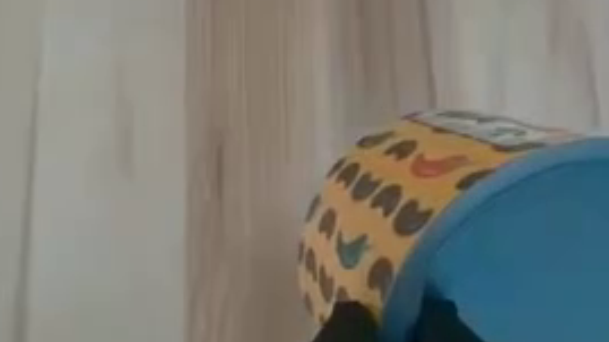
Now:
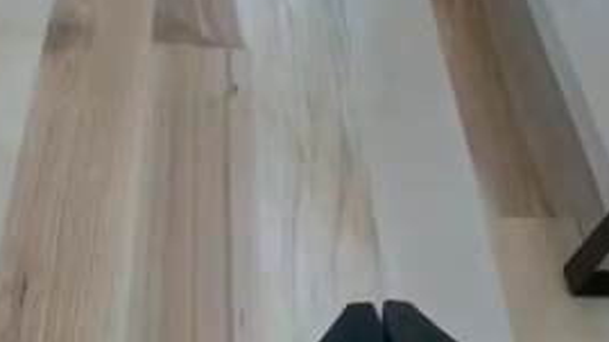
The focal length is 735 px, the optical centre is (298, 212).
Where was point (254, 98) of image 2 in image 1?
out of view
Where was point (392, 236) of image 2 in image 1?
out of view
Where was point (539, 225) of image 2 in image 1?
out of view
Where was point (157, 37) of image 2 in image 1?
out of view
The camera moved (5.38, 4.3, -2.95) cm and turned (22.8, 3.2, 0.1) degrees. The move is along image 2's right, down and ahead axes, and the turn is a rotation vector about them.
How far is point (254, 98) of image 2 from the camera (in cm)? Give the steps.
Match in image 1: out of view, so can't triangulate
Estimated depth ≈ 30.4 cm
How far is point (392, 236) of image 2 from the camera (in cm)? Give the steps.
Match in image 1: out of view, so can't triangulate
Estimated depth ≈ 27.2 cm
